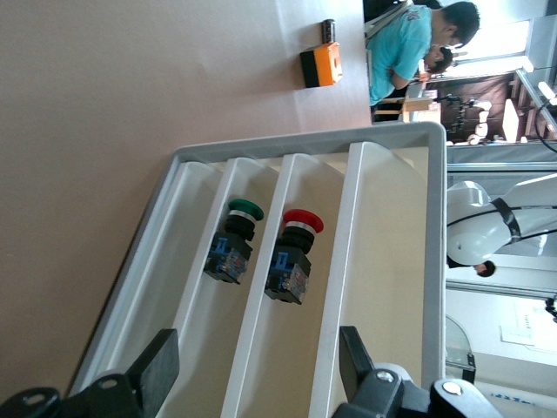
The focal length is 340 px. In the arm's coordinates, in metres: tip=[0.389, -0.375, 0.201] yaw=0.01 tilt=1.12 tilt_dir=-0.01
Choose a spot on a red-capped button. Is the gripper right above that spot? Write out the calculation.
Red-capped button: pixel (293, 258)
Spot straight below the gripper: (21, 287)
Gap right in the image ≈ 0.116 m
Gap up in the image ≈ 0.012 m
Image right, in the arm's axes = (cos(yaw), sin(yaw)) = (cos(0.01), sin(0.01)) = (1.000, 0.010)
Image up, in the arm's axes = (-sin(yaw), cos(yaw)) = (-0.010, 1.000)
Move = gap right * image right + gap up * image up = 0.116 * (1.000, 0.010) + 0.012 * (-0.010, 1.000) = (0.116, 0.013) m
Goal = tip + move = (0.389, -0.375) + (0.116, 0.013) = (0.505, -0.362) m
Distance to move = sqrt(0.116^2 + 0.013^2) = 0.117 m
Lined up (within 0.02 m)? 0.117 >= 0.02, so no
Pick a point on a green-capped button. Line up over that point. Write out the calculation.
Green-capped button: pixel (234, 242)
Spot straight below the gripper: (21, 287)
Gap right in the image ≈ 0.123 m
Gap up in the image ≈ 0.020 m
Image right, in the arm's axes = (cos(yaw), sin(yaw)) = (cos(0.01), sin(0.01)) = (1.000, 0.010)
Image up, in the arm's axes = (-sin(yaw), cos(yaw)) = (-0.010, 1.000)
Move = gap right * image right + gap up * image up = 0.123 * (1.000, 0.010) + 0.020 * (-0.010, 1.000) = (0.123, 0.021) m
Goal = tip + move = (0.389, -0.375) + (0.123, 0.021) = (0.512, -0.354) m
Distance to move = sqrt(0.123^2 + 0.021^2) = 0.125 m
Lined up before the move (within 0.02 m)? 0.125 >= 0.02, so no
